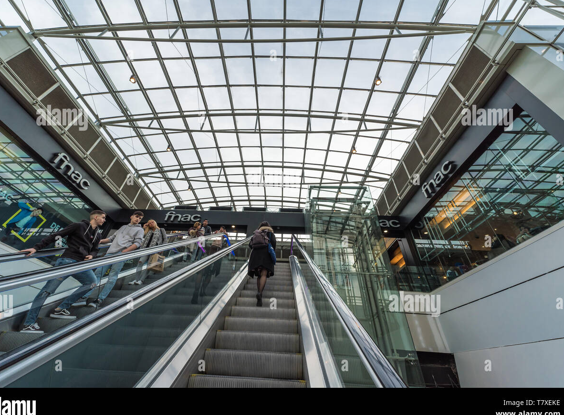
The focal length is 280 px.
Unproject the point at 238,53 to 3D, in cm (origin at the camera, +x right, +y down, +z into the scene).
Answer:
(-197, -701, 1264)

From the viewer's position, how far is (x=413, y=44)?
1154 centimetres

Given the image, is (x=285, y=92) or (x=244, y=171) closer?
(x=285, y=92)

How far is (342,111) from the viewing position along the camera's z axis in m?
15.0

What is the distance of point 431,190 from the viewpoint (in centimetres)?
1095

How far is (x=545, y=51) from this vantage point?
6.60 m

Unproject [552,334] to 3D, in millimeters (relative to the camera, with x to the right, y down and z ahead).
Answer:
(5463, 2570, 5945)

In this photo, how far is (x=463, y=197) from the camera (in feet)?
32.9

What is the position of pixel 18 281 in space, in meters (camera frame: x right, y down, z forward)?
(-1.66, 0.46, 1.74)

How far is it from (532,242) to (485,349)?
3.47 m

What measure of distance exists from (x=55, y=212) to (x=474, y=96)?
1524 centimetres

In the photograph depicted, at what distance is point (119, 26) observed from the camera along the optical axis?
1032 centimetres

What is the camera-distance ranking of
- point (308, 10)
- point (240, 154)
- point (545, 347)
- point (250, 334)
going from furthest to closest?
point (240, 154), point (308, 10), point (545, 347), point (250, 334)

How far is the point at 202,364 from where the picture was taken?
318 centimetres

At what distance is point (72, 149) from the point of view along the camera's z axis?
37.2 ft

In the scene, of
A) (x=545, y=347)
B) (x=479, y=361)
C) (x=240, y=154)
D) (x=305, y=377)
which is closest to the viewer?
(x=305, y=377)

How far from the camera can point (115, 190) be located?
564 inches

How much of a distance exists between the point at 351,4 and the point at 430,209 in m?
8.56

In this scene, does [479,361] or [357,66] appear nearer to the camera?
[479,361]

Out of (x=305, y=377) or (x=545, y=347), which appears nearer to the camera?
(x=305, y=377)

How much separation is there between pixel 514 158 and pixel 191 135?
1489cm

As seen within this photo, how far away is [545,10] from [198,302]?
9501 millimetres

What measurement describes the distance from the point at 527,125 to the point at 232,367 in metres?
8.81
